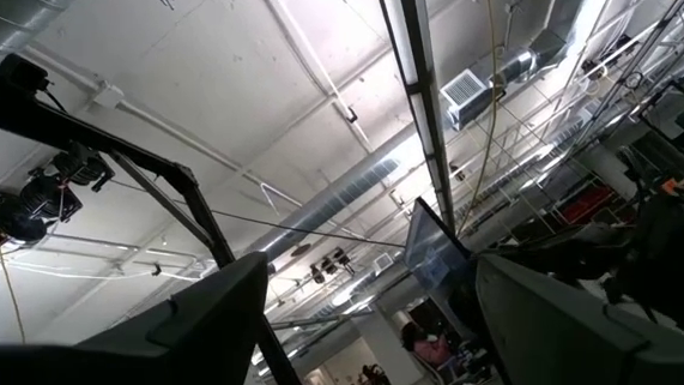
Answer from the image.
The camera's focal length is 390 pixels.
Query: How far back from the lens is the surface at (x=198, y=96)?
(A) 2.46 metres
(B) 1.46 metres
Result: A
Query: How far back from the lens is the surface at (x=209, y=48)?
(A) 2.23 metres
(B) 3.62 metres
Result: A
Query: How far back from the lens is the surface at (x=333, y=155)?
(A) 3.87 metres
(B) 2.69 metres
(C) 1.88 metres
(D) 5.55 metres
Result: A
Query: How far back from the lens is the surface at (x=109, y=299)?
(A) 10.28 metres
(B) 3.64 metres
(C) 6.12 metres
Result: B
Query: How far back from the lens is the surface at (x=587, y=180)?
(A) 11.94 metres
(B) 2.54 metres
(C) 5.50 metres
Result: C
